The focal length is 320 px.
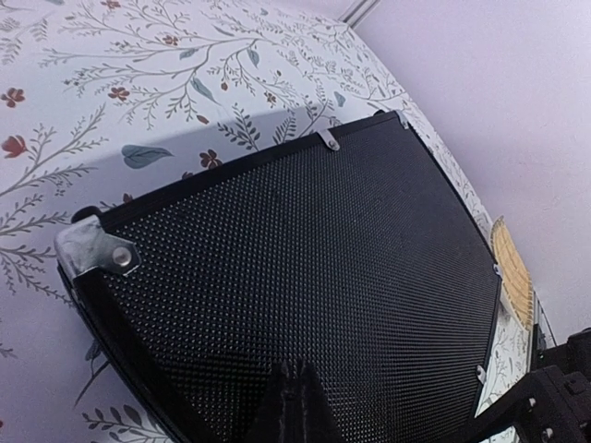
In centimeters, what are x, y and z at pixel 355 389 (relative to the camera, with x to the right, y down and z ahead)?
(2.6, 7.0, 11.3)

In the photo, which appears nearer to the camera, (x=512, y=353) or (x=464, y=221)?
(x=464, y=221)

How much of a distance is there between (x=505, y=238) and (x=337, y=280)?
497mm

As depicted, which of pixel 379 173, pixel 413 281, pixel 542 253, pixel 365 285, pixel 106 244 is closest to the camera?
pixel 106 244

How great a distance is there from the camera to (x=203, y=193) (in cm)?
11.3

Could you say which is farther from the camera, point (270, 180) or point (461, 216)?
point (461, 216)

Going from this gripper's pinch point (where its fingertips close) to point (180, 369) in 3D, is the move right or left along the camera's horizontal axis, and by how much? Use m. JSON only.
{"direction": "left", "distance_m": 0.033}

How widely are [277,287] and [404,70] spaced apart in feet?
2.046

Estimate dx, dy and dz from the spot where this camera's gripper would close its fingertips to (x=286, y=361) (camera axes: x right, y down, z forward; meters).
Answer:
(-0.002, -0.001, 0.009)

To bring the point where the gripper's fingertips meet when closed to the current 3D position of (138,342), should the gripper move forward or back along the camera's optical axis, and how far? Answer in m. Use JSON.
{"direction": "back", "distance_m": 0.017}

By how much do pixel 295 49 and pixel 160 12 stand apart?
175mm

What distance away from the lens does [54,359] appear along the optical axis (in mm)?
100

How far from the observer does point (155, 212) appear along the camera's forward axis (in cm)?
9.8

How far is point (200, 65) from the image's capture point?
0.791 ft

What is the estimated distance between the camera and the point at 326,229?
0.472 ft

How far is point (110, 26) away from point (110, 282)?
0.778ft

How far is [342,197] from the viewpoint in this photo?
0.162 meters

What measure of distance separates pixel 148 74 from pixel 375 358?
23.6 centimetres

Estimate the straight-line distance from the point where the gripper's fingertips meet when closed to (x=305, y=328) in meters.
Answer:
0.022

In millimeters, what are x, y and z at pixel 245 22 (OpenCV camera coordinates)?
(-56, -231, 322)

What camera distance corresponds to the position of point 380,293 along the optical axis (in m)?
0.147

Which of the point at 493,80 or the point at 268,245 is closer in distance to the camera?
the point at 268,245

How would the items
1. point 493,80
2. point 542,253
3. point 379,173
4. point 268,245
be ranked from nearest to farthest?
1. point 268,245
2. point 379,173
3. point 493,80
4. point 542,253

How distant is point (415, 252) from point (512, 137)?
505 mm

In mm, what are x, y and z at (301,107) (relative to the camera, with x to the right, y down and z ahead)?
(9, -108, 298)

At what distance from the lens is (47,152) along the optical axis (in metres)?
0.136

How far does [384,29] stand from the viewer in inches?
22.69
